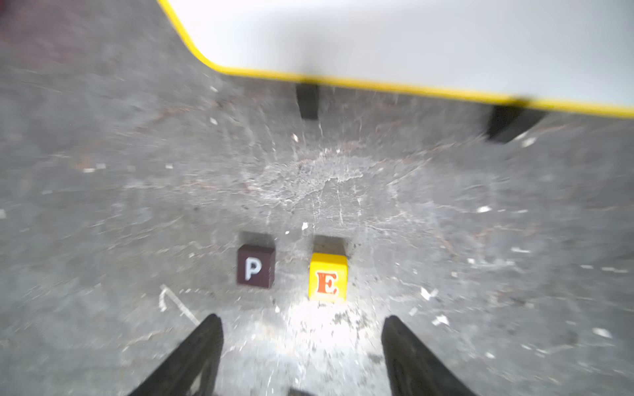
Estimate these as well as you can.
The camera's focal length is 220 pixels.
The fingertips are 0.096 meters off the floor.
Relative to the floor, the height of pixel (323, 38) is 0.047 meters.
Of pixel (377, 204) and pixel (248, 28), pixel (377, 204) is lower.
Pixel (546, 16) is 0.064 meters above the floor.
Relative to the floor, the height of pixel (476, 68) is 0.038 meters.
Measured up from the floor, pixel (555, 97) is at 0.026 meters.
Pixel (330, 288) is 0.019 meters above the floor.
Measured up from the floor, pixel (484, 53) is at 0.047 meters.
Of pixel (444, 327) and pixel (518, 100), pixel (444, 327) is lower.
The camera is 0.183 meters above the floor.
